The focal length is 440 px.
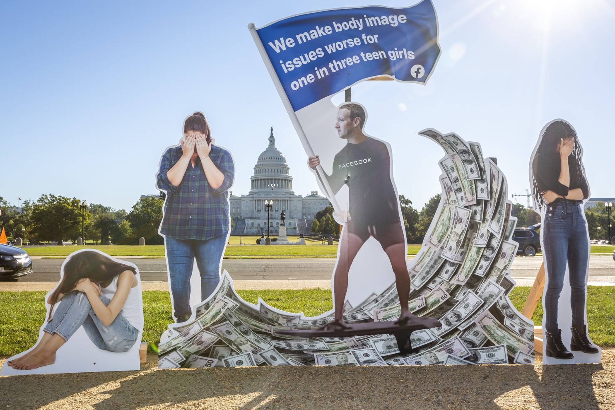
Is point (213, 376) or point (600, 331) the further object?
point (600, 331)

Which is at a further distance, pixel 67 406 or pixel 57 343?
pixel 57 343

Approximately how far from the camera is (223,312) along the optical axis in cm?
506

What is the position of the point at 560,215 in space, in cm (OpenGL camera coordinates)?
(308, -13, -533)

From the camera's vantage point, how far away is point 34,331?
21.6ft

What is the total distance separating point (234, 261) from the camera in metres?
18.8

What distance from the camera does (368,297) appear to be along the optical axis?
16.9 feet

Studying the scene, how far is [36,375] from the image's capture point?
4.84 meters

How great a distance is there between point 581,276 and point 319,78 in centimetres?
397

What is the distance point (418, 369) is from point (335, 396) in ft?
4.38

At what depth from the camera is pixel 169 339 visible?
4992 mm

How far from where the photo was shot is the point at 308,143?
5232 millimetres

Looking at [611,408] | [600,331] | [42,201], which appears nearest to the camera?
[611,408]

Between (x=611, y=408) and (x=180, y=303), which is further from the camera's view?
(x=180, y=303)

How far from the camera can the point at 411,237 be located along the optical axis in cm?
3048

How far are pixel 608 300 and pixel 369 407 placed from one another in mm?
7452

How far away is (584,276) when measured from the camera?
17.4ft

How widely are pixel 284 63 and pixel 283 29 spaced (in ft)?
1.31

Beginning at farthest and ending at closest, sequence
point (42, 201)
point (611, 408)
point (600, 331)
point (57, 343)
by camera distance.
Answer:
point (42, 201)
point (600, 331)
point (57, 343)
point (611, 408)

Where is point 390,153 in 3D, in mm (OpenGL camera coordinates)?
(982, 613, -5166)

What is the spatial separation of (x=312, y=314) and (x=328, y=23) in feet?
15.4

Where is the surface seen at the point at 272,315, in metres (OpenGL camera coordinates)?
(-0.41, -1.29, -5.15)

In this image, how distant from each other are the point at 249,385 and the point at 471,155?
3647mm
